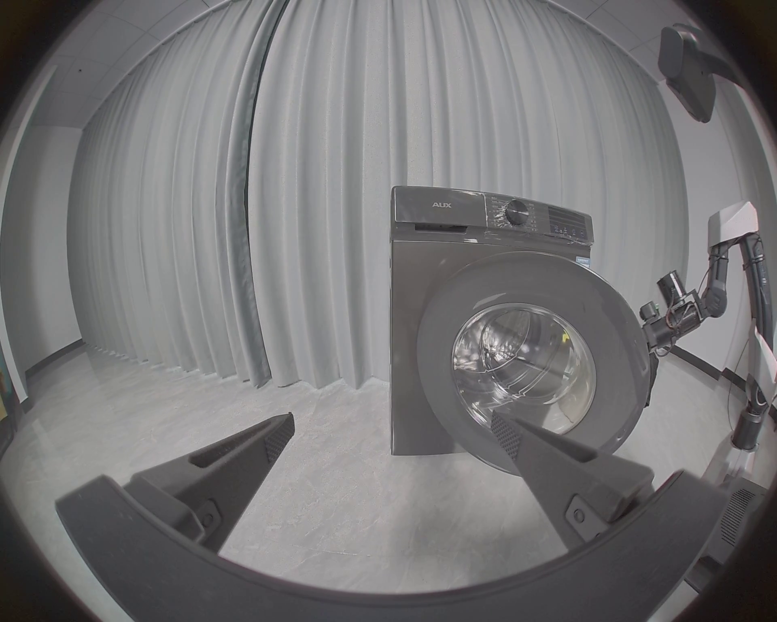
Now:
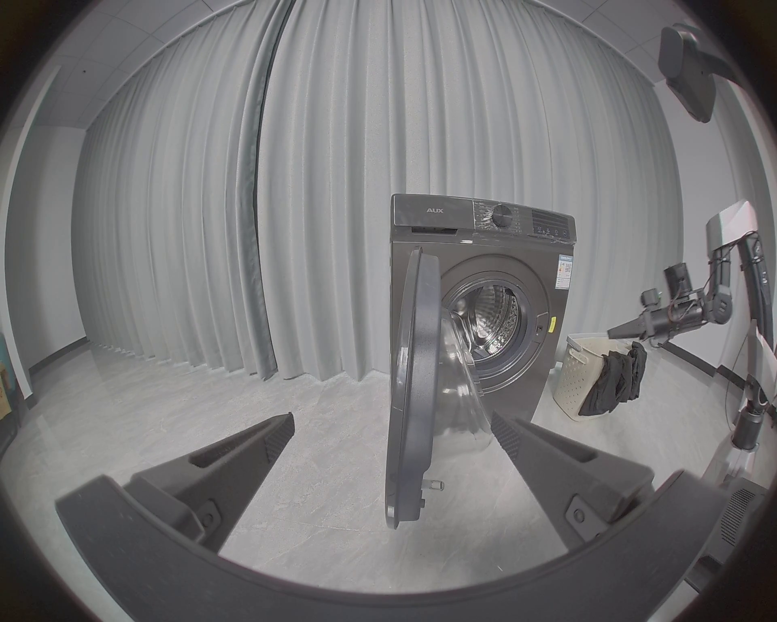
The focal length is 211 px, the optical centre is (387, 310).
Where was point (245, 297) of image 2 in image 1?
[236, 301]
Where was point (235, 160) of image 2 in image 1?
[226, 156]
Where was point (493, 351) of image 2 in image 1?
[500, 360]
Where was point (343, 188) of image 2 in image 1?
[340, 184]
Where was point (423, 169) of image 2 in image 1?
[426, 164]
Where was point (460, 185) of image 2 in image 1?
[465, 181]
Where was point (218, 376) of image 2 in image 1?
[211, 382]
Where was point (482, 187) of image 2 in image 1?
[488, 184]
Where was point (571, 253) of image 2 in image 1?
[588, 255]
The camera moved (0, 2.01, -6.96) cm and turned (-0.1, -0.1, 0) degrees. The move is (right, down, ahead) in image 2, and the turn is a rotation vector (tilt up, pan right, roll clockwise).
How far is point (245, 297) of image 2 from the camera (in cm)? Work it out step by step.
Match in image 1: (236, 301)
Lens distortion: too large to triangulate
Depth by eye ≈ 94.1 cm
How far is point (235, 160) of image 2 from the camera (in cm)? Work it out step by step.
Match in image 1: (226, 156)
Lens distortion: too large to triangulate
Depth by eye ≈ 78.0 cm
